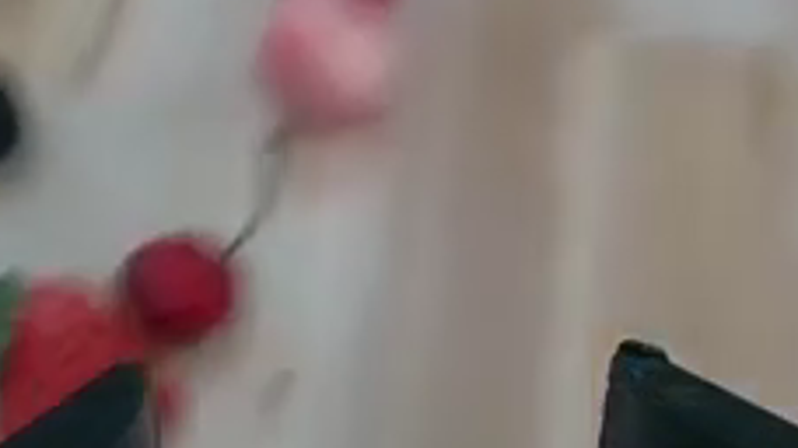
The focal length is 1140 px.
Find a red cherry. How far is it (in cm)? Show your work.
Position in the image: (180, 288)
Edge pixels: (159, 238), (200, 338)
Apparent size = sqrt((200 - 159)^2 + (338 - 238)^2) = 108 px
Real size ≈ 2.1 cm
Depth = focal length * real size / apparent size = 1140 * 2.1 / 108 = 22.2 cm
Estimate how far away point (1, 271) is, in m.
0.24
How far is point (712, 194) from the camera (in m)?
0.23
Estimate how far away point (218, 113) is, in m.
0.27
